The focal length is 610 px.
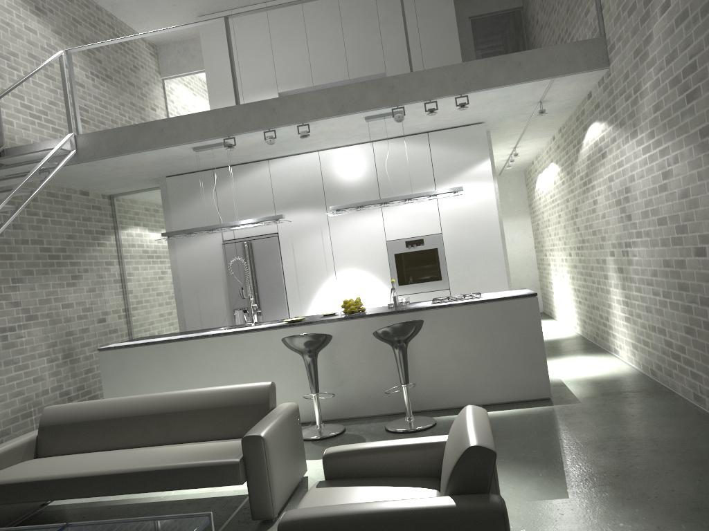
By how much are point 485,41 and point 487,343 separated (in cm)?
662

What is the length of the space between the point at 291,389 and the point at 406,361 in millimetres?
1309

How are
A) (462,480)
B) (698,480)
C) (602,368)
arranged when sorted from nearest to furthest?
(462,480) < (698,480) < (602,368)

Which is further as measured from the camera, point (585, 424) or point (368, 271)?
point (368, 271)

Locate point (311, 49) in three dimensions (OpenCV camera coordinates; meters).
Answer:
(-0.69, -3.52, 9.99)

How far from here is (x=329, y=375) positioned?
5909mm

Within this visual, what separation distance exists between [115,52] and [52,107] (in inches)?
89.7

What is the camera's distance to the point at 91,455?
419cm

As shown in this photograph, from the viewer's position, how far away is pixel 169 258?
8170 millimetres

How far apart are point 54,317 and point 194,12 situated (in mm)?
5627

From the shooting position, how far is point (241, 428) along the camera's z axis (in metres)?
4.23

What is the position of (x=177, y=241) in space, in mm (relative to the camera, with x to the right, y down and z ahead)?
(-2349, -317, 8154)

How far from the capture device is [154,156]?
6.95m

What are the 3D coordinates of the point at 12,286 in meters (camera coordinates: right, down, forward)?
(-3.77, 0.23, 6.78)

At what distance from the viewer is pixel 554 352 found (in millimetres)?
7934

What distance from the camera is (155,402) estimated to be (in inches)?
174

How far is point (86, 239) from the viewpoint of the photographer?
8262mm

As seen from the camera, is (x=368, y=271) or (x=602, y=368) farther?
(x=368, y=271)

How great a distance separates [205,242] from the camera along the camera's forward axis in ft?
26.6

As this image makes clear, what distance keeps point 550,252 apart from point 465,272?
397 cm

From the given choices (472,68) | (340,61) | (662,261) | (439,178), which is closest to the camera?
(662,261)

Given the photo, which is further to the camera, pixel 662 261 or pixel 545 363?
pixel 545 363

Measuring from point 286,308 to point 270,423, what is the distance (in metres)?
4.10
